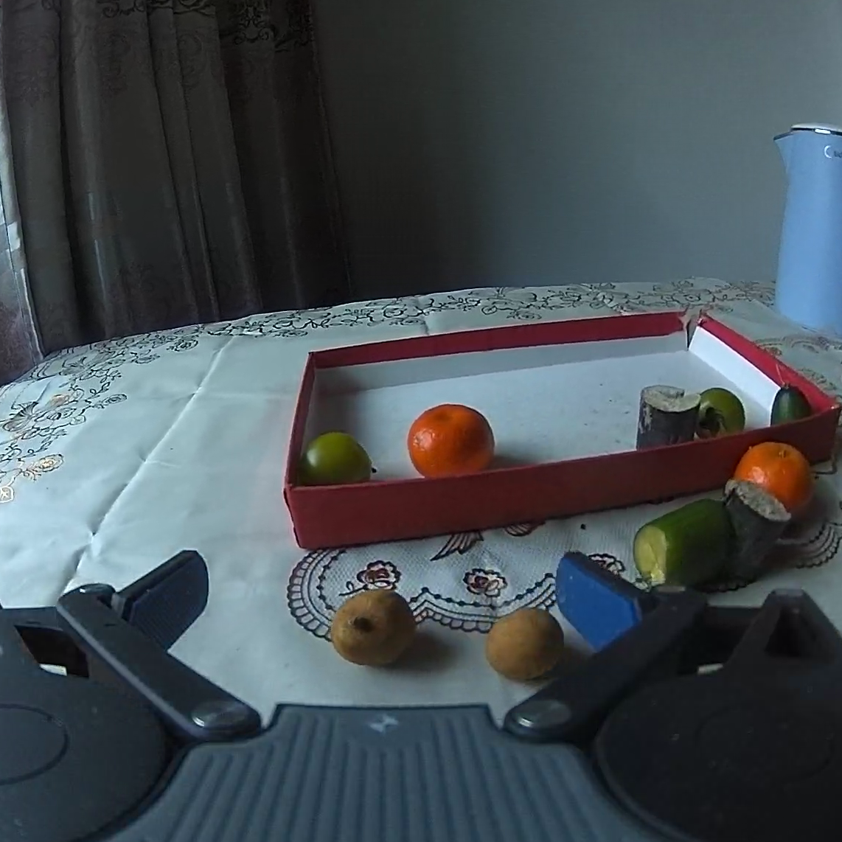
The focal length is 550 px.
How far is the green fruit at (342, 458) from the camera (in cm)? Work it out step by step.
Actual size ≈ 3.3 cm
Edges: (301, 458), (369, 458)
Apparent size = 369 − 301 = 68 px
Distance from the camera = focal length × actual size / apparent size = 550 × 3.3 / 68 = 26.7 cm
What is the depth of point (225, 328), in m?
0.619
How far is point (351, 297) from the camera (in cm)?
137.8
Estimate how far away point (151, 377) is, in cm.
48.9
